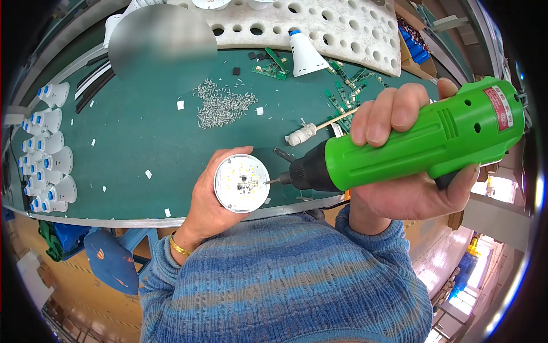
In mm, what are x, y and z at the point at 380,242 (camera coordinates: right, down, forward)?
(163, 106, 208)

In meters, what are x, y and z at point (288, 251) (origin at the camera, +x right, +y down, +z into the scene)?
(0.022, 0.098, 0.197)

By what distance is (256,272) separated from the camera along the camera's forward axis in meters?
0.170

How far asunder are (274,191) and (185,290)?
0.223 meters

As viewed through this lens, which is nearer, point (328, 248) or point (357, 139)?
point (357, 139)

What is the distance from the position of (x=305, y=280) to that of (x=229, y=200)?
12.4 centimetres

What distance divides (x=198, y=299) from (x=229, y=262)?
6.0 centimetres

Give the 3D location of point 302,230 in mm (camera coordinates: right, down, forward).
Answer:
(44, 81, 230)

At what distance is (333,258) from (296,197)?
0.525 ft

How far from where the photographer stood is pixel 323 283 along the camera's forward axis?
154mm

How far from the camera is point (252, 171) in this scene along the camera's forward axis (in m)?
0.212

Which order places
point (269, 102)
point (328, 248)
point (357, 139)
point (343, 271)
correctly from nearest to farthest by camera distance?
1. point (357, 139)
2. point (343, 271)
3. point (328, 248)
4. point (269, 102)

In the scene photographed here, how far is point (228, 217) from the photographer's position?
210mm

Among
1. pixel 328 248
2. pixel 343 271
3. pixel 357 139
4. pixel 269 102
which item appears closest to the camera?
pixel 357 139

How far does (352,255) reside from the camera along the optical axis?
0.608 feet

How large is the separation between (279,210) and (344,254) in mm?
158

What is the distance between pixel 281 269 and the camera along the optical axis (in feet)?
0.567

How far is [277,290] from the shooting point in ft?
0.488

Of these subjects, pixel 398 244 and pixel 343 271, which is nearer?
pixel 343 271

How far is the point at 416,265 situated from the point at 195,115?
3.959m

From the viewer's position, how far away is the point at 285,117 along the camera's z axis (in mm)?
305

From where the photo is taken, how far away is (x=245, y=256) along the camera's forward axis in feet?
0.628
